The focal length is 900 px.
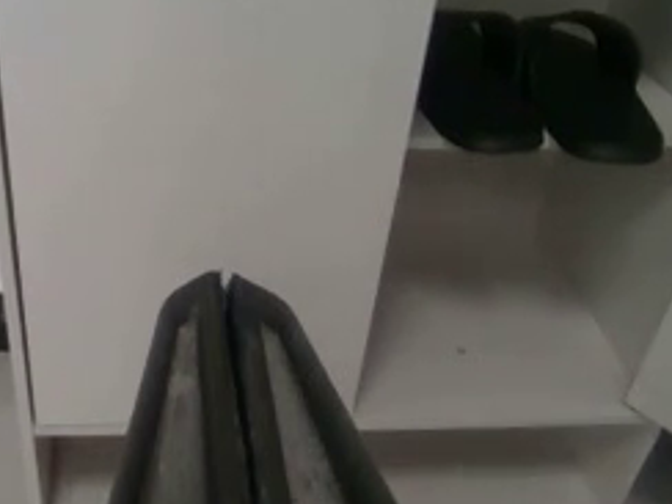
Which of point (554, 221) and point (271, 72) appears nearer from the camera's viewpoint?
point (271, 72)

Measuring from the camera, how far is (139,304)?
0.575 m

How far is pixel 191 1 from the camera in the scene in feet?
1.569

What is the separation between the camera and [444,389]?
0.744m

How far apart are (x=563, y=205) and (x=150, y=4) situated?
0.527 metres

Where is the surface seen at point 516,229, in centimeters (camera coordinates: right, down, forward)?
(16.9, -1.8, 93.9)

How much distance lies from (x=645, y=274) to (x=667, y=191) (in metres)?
0.067

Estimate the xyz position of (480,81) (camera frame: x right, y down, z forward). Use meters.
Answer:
(0.098, -0.119, 0.690)

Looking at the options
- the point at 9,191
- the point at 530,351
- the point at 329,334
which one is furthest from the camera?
the point at 530,351

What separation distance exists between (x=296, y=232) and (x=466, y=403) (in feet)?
0.792

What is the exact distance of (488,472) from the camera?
84.3 cm

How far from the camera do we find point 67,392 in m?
0.604

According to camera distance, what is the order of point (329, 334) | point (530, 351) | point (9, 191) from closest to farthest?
point (9, 191) → point (329, 334) → point (530, 351)

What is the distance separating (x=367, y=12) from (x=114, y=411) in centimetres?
31.5

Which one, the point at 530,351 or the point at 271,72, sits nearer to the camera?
the point at 271,72

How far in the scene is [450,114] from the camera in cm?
64.9

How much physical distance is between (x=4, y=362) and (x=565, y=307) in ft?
1.762

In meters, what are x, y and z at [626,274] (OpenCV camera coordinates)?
(0.227, 0.021, 0.788)

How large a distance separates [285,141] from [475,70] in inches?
8.46

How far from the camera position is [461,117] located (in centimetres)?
64.5

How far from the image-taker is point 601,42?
719 mm

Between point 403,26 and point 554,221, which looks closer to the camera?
point 403,26

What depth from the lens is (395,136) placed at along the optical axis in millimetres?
556
